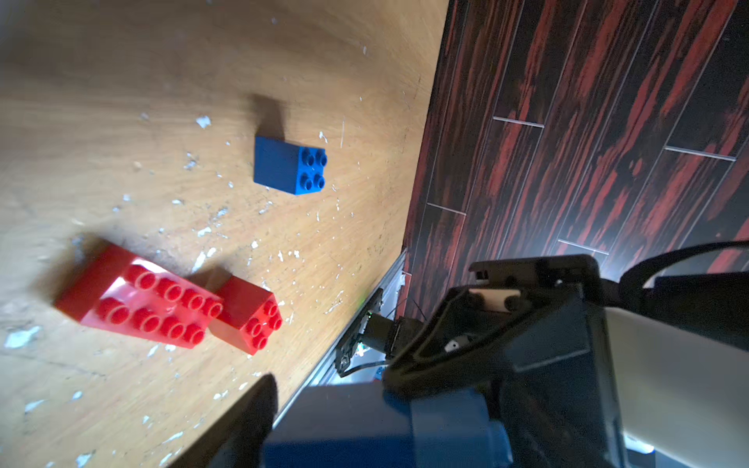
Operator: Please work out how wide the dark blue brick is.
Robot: 1.2 in
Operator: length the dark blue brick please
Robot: 2.0 in
